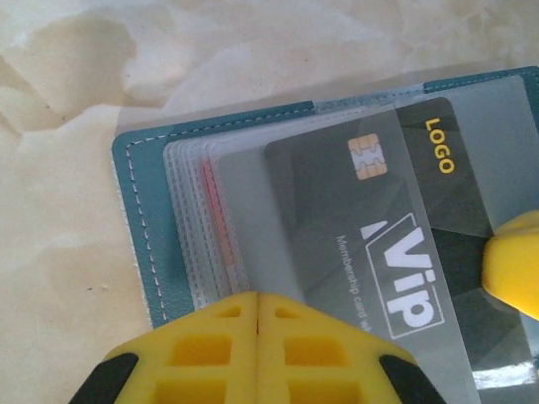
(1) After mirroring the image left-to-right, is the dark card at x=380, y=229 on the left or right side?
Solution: left
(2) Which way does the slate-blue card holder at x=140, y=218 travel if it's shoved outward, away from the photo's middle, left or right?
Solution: left
